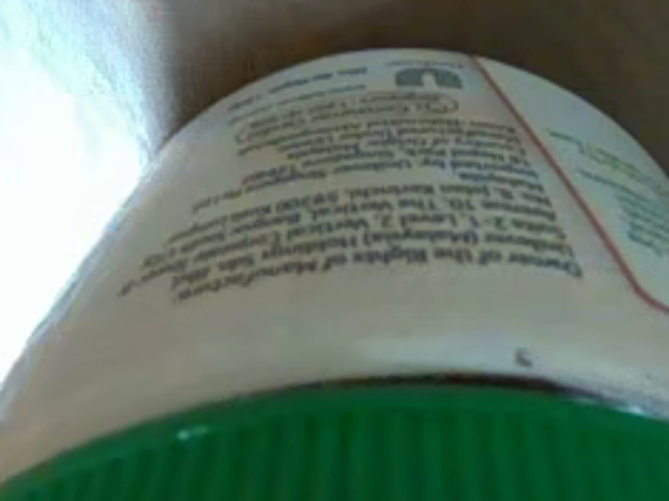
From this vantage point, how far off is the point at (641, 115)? approx. 10.2 cm
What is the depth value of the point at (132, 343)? approx. 6.5 cm
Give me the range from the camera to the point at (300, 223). approx. 7.1 cm
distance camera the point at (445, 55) approx. 9.7 cm
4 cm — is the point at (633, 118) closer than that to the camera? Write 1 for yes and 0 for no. 0
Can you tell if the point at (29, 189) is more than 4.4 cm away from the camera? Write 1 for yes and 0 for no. 1
